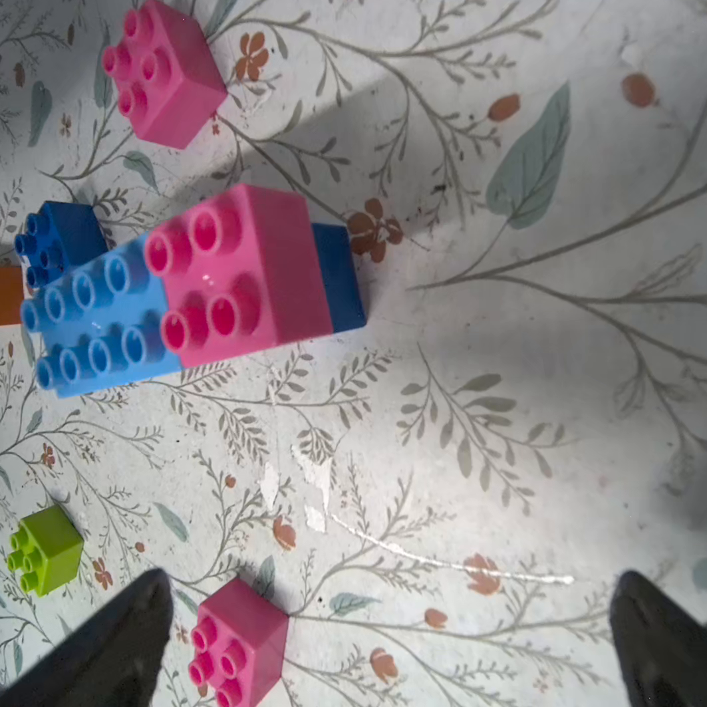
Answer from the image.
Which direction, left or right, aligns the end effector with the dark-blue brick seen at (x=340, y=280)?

left

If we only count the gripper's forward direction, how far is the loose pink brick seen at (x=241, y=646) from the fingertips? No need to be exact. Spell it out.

four centimetres

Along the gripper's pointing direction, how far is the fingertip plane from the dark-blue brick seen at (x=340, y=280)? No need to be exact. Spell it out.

seven centimetres

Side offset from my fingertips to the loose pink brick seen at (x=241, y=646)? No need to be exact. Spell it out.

six centimetres left

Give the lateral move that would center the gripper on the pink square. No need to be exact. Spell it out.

three centimetres left

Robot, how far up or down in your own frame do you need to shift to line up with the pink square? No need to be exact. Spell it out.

six centimetres up

